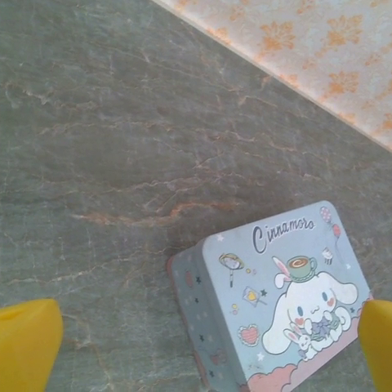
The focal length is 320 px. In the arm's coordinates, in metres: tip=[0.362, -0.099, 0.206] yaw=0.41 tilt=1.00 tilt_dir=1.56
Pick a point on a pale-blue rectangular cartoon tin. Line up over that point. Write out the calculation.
Pale-blue rectangular cartoon tin: at (283, 294)
Spot straight below the gripper: (76, 332)
Gap right in the picture ≈ 0.144 m
Gap up in the picture ≈ 0.029 m
Picture right, in the arm's axes = (cos(yaw), sin(yaw)) = (cos(0.41), sin(0.41)) = (0.917, 0.399)
Picture up, in the arm's axes = (-sin(yaw), cos(yaw)) = (-0.399, 0.917)
Move = gap right × picture right + gap up × picture up = 0.144 × (0.917, 0.399) + 0.029 × (-0.399, 0.917) = (0.120, 0.084) m
New position = tip + move = (0.362, -0.099) + (0.120, 0.084) = (0.482, -0.015) m
Length of the move = √(0.120² + 0.084²) = 0.146 m
Lined up before moving (within 0.02 m)? 0.146 ≥ 0.02, so no
